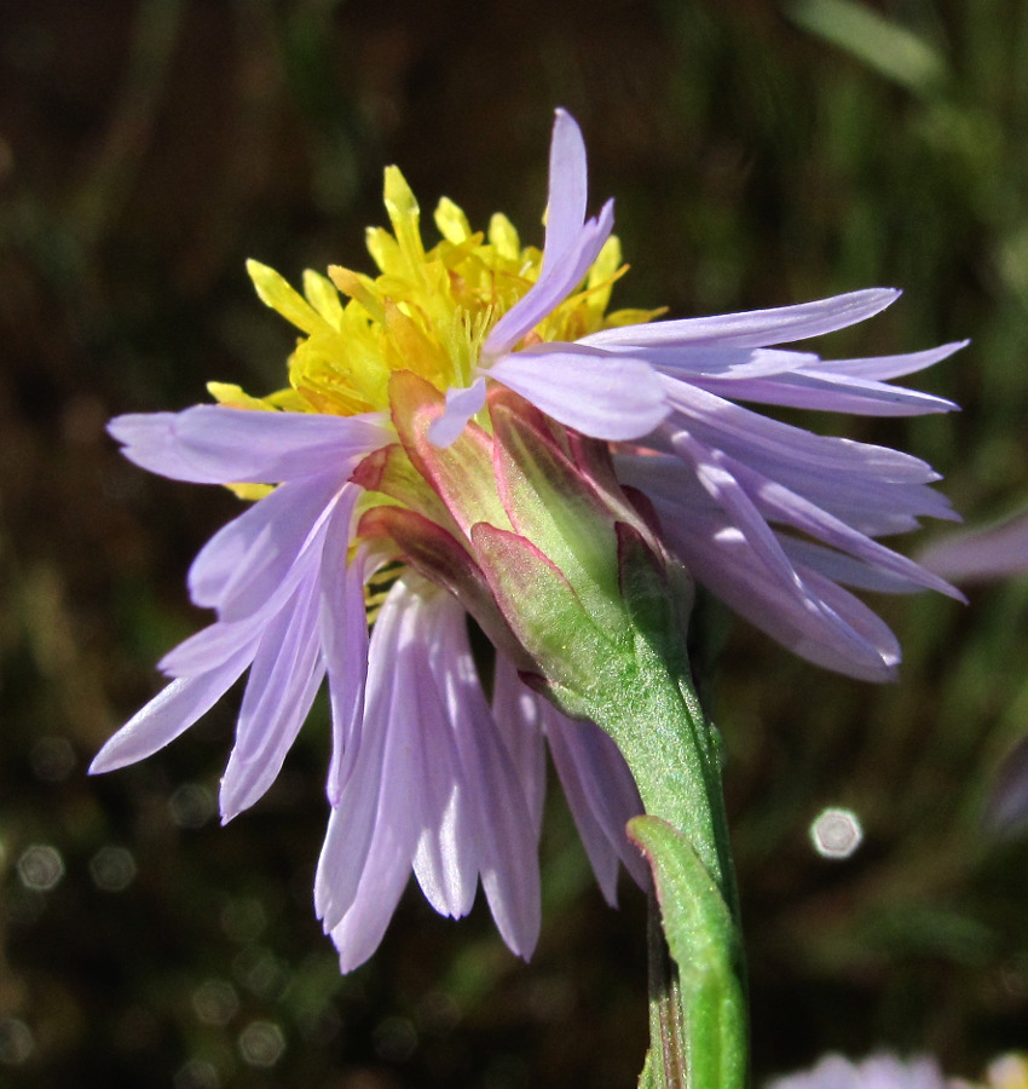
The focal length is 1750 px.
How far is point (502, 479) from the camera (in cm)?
3.4
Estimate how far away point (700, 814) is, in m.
0.03
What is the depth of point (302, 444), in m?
0.03
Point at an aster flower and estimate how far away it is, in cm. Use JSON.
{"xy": [509, 535], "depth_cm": 3.3}
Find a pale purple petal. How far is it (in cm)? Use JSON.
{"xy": [492, 794], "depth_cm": 3.7}
